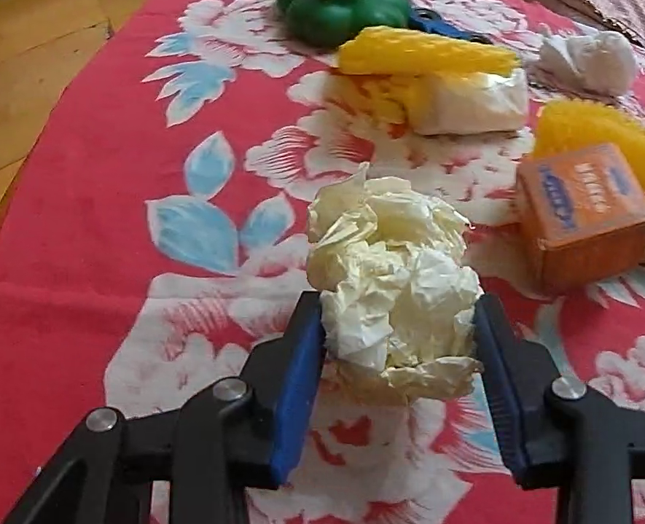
Question: Who's farther from the camera here, the red flowered tablecloth seen at (69, 219) or the crumpled cream paper ball seen at (393, 284)?
Answer: the red flowered tablecloth

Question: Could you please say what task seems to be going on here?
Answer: A gripper seems to be picking up or putting down a ball of paper on a cloth-covered surface.

Question: Work out how far the point at (95, 22) is from the camera's viewpoint.
Answer: ~116.8 centimetres

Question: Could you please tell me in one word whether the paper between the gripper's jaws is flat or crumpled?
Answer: Crumpled

Question: Next: depth of the green pumpkin-shaped toy seen at (331, 4) minus depth of the spot seen at (470, 98).
Answer: ~3.6 centimetres

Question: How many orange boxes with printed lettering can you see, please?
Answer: One box

Question: Say the depth of the point at (405, 5).
Answer: ~27.5 centimetres

